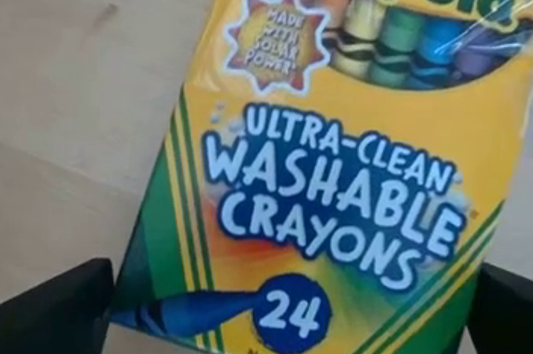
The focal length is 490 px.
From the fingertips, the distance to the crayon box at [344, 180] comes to 2.8 cm.
